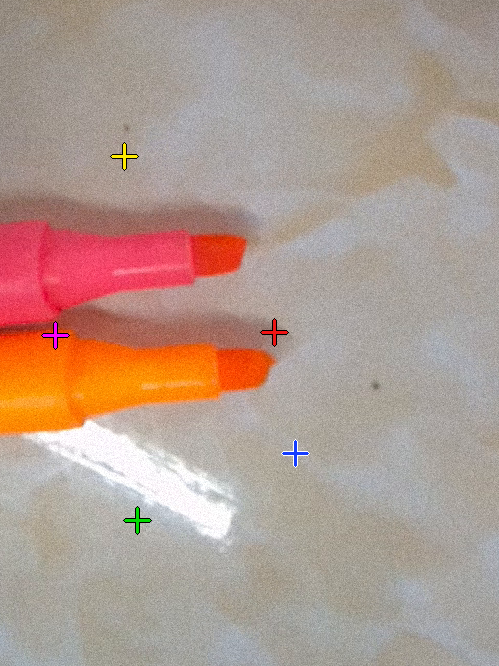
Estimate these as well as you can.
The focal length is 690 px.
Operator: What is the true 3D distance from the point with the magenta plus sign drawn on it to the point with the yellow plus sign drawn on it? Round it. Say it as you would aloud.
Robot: One inch
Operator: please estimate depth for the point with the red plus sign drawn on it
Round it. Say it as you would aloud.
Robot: Four inches
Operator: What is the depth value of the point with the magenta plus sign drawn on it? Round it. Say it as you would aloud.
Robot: Four inches
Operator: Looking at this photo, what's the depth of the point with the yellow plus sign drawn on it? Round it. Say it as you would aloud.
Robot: Four inches
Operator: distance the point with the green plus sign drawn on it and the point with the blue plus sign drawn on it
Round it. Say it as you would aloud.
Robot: One inch
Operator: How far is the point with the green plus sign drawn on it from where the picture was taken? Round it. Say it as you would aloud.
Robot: Five inches
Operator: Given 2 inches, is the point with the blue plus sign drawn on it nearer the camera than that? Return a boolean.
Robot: False
